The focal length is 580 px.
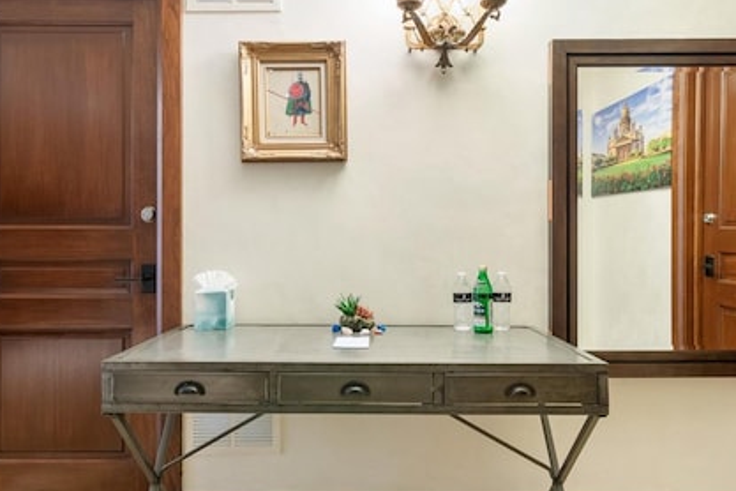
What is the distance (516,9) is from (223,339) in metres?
1.72

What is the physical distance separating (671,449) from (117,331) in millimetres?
2376

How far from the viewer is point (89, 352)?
2513 millimetres

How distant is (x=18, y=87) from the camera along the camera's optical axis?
2518 mm

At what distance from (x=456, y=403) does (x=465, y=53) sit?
55.8 inches

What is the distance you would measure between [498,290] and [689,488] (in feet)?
3.73

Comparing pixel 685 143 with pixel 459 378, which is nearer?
pixel 459 378

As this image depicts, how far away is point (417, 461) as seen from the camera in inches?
93.0

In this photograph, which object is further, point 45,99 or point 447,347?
point 45,99

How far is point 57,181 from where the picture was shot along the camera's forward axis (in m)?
2.51

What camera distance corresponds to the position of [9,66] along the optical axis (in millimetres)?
2521

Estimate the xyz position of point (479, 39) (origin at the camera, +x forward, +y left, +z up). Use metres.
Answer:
(2.30, -0.44, 0.81)

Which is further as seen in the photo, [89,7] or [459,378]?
[89,7]

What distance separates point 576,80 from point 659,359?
1.15 metres

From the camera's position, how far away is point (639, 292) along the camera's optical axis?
2320 millimetres

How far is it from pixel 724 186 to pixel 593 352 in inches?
32.9

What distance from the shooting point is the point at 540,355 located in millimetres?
1750

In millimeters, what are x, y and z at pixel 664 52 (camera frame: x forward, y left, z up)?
(2297, -1163, 756)

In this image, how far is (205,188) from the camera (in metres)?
2.38

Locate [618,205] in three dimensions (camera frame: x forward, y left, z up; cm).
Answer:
(233, -100, 16)

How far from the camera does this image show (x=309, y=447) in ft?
7.76
